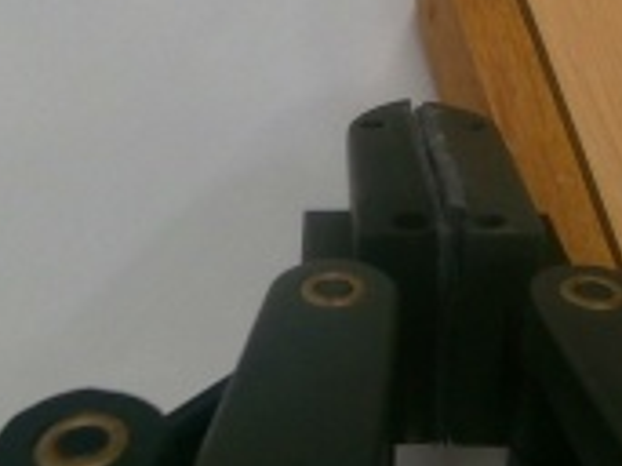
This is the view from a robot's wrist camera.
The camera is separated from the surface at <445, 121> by 91 millimetres.
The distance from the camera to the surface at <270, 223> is 116 millimetres.
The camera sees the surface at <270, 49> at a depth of 125 millimetres.
